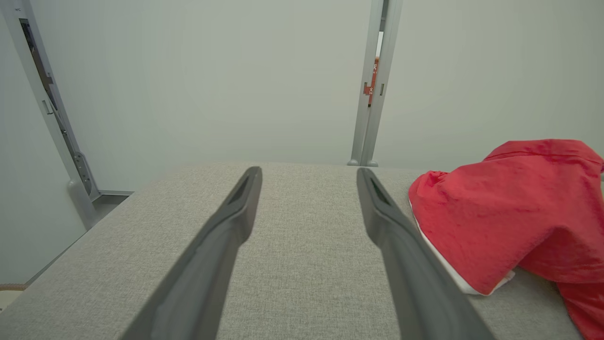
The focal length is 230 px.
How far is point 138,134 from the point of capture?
78.0cm

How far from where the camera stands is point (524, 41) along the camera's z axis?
63.6 cm

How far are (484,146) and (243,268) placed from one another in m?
0.89

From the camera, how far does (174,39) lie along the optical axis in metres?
0.65

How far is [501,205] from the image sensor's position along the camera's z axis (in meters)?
0.24

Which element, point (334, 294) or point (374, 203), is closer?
point (374, 203)

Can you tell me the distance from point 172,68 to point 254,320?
2.408ft

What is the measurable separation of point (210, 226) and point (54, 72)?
102.3cm

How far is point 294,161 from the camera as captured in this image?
2.668ft

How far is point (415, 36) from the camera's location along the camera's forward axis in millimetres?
642

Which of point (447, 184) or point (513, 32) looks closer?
point (447, 184)

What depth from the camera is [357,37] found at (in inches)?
25.52

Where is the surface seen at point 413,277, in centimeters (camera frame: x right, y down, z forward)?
(3.1, 3.2, 6.2)

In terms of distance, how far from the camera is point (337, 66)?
0.68 m

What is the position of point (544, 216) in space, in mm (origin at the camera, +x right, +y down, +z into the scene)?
(221, 50, 201)

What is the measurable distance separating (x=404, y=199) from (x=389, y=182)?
6.2 centimetres

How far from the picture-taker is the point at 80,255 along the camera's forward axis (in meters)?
0.26

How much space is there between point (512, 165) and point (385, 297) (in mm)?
215

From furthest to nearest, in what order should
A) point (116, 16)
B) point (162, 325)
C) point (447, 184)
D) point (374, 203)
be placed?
point (116, 16) > point (447, 184) > point (374, 203) > point (162, 325)

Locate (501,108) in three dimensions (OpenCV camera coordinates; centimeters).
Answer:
(64.0, -17.5, 72.2)

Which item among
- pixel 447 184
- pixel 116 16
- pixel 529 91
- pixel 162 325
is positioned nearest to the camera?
pixel 162 325

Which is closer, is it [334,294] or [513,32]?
[334,294]

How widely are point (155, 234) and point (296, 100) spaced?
54.9 centimetres
